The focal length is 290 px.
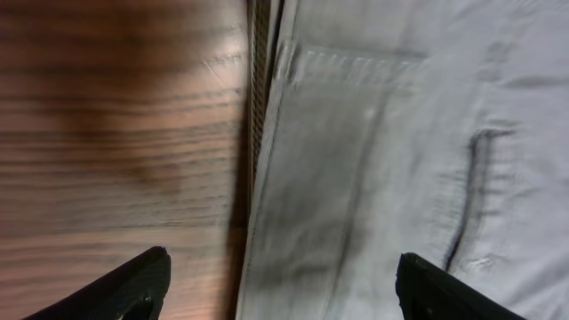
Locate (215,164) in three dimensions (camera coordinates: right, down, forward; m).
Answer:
(-0.026, 0.001, 0.109)

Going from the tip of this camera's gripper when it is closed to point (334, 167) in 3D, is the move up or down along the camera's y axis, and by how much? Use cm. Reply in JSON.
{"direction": "up", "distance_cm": 3.1}

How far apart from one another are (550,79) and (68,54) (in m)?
0.200

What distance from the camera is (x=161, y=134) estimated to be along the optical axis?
9.8 cm

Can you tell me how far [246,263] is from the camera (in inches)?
5.23

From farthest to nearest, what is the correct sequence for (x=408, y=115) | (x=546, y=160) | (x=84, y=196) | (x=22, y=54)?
(x=546, y=160) > (x=408, y=115) > (x=84, y=196) > (x=22, y=54)

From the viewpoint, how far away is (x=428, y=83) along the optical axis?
0.120 m

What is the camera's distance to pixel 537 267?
8.74 inches

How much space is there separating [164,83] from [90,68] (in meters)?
0.021

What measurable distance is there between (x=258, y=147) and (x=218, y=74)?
0.030m

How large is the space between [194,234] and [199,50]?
72mm

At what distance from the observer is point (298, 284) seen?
15.1cm

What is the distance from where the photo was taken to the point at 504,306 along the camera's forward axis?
0.235 meters

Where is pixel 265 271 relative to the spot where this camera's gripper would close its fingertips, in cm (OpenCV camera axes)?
(-0.9, 2.0, 4.5)

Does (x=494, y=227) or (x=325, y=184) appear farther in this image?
(x=494, y=227)

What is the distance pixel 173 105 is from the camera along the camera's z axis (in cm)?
9.5

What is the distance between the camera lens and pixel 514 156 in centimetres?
15.7

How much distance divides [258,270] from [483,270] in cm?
16.6

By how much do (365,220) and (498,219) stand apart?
9.9cm

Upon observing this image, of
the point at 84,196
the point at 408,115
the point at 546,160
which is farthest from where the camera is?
the point at 546,160

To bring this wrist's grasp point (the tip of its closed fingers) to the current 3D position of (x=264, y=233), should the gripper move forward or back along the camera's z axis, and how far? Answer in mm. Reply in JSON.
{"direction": "forward", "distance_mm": 34}

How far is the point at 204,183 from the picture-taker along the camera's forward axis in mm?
111

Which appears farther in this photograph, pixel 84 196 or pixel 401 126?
pixel 401 126

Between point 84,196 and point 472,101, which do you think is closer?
point 84,196

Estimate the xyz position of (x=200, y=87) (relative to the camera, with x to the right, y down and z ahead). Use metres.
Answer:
(-0.028, -0.024, 0.095)

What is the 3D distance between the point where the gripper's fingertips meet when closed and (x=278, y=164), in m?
0.039

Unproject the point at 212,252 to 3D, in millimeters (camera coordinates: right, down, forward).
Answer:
(-32, 40, 126)
